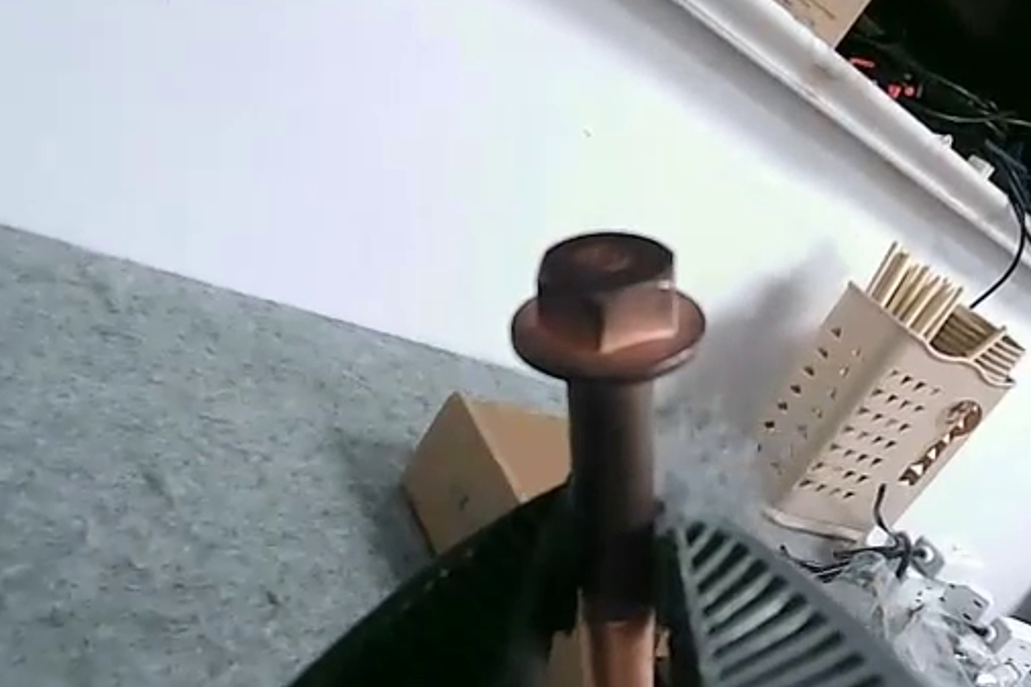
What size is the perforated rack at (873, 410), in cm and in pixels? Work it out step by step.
Actual span ≈ 15.5 cm
Edge pixels: (797, 527), (925, 341)
Apparent span = √((925 − 797)² + (527 − 341)²) = 226 px
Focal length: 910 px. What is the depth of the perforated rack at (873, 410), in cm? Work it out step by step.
Distance = focal length × actual span / apparent span = 910 × 15.5 / 226 = 62.4 cm
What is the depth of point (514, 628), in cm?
10.0
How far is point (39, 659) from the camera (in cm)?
23.8
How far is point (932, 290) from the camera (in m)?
0.68
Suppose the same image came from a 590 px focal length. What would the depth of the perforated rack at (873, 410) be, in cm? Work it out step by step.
Distance = focal length × actual span / apparent span = 590 × 15.5 / 226 = 40.5 cm
